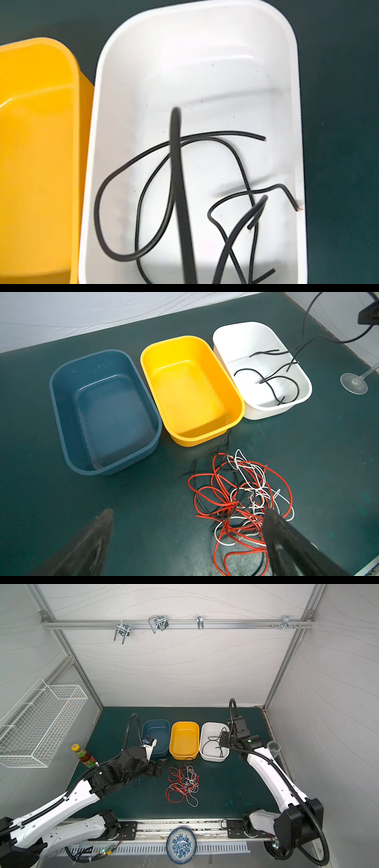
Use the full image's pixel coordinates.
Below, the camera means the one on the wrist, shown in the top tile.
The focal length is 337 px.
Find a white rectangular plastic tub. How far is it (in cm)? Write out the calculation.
Pixel: (293, 107)
Opposite edges: (87, 176), (303, 176)
Span in the image = 303 - 87 = 216 px
Actual span: about 16.8 cm
Depth = focal length * actual span / span in the image = 337 * 16.8 / 216 = 26.2 cm
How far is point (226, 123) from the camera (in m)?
0.32
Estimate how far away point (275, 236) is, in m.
0.28
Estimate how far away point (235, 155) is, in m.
0.31
